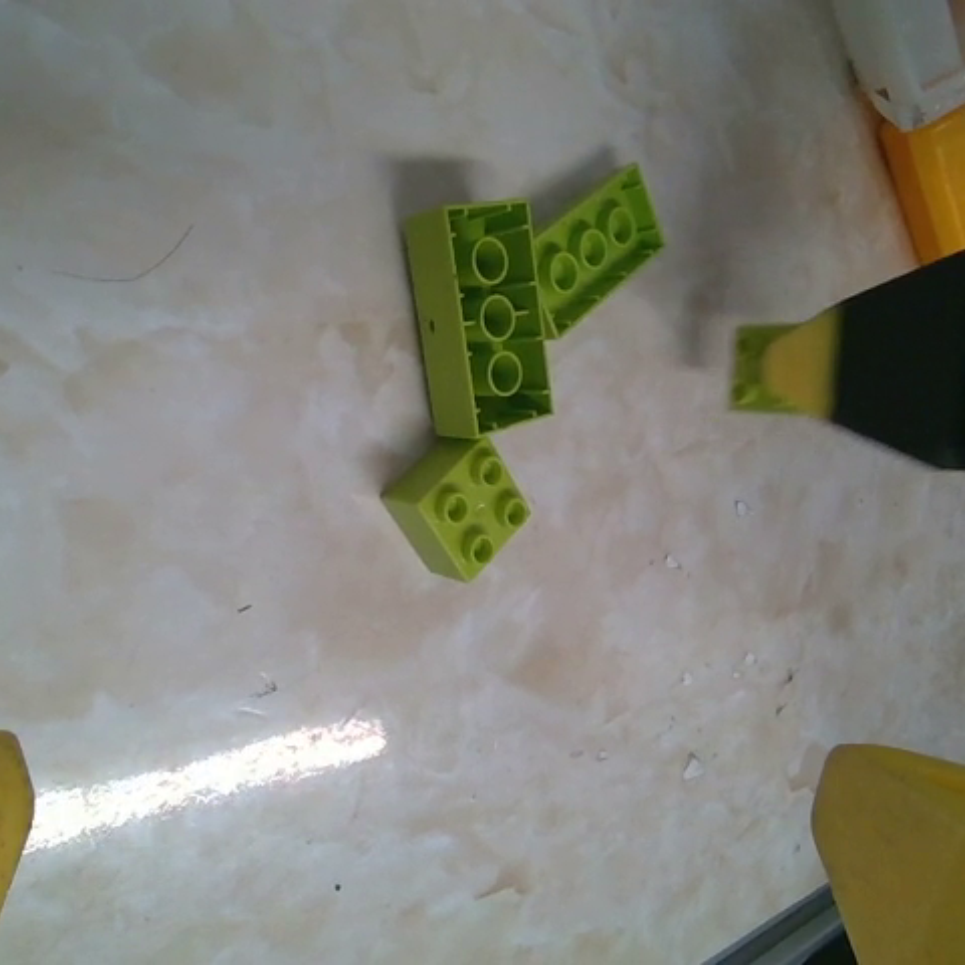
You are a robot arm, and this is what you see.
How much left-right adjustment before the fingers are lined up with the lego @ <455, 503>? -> It comes to 0.9cm right.
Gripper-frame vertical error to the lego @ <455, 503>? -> It's 3.2cm down.
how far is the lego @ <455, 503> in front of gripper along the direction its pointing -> Still 13.3cm.
